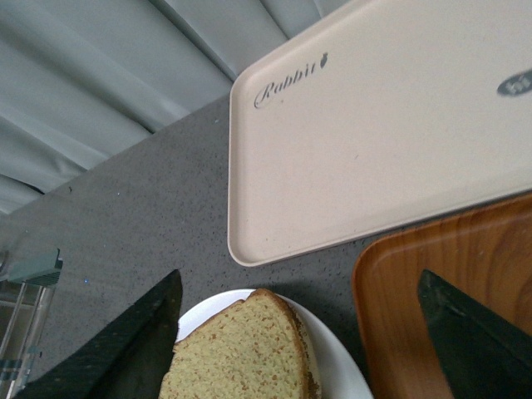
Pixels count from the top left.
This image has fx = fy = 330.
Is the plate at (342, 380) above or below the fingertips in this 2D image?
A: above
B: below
B: below
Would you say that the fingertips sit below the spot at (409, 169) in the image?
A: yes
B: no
A: yes
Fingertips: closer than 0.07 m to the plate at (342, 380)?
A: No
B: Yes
A: No
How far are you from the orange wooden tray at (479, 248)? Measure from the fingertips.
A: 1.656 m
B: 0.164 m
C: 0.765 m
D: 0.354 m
B: 0.164 m
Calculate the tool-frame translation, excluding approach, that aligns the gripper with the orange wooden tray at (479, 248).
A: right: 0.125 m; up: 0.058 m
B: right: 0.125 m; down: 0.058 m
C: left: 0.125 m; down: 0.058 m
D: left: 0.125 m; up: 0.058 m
B: right: 0.125 m; down: 0.058 m
